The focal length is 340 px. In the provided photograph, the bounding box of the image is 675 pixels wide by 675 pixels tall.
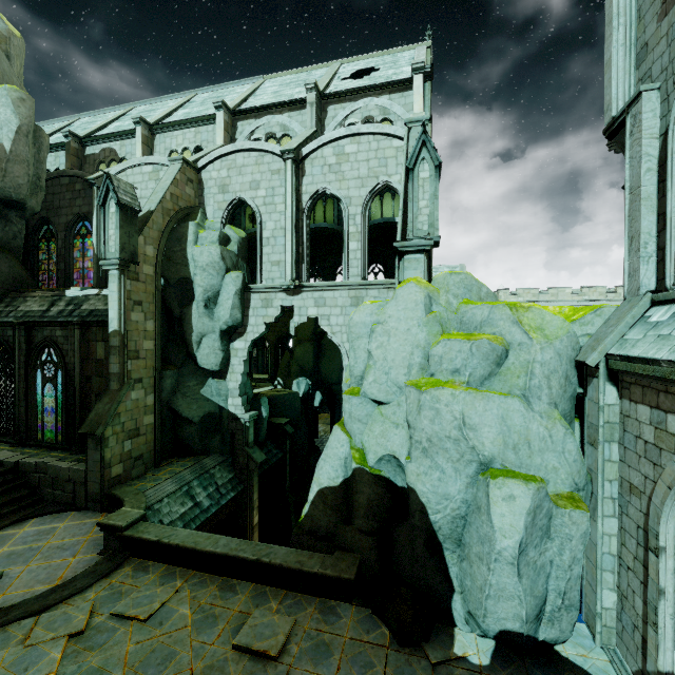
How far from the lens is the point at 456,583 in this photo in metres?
7.84

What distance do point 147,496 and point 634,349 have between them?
1540cm

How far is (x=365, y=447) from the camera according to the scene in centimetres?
979

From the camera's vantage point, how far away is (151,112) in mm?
26125

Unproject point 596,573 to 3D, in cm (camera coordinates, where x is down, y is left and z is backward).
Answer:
(504, -553, -721)

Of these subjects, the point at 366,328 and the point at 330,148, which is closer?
the point at 366,328

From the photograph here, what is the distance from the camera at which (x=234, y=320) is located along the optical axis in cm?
1644

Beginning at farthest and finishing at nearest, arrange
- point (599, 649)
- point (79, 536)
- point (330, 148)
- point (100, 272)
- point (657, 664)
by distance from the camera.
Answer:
point (100, 272), point (330, 148), point (79, 536), point (599, 649), point (657, 664)

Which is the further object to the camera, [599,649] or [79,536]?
[79,536]

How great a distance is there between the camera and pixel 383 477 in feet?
30.7

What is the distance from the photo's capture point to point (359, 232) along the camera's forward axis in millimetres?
15766

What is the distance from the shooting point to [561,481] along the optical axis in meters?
7.08

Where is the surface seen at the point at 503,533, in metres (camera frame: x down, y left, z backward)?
(3.66, -3.11, -6.31)

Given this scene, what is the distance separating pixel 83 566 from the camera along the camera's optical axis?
9812 mm

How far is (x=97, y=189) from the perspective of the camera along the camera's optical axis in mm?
19062

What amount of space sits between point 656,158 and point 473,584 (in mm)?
9712

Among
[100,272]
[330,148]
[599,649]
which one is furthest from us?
[100,272]

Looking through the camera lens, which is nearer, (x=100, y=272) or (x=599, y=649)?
(x=599, y=649)

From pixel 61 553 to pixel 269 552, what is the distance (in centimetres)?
675

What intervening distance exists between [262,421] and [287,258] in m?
8.95

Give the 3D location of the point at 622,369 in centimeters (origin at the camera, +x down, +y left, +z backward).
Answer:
(63, -558, -661)

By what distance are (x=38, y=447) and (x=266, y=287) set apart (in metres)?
12.6

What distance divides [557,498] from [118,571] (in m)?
11.6
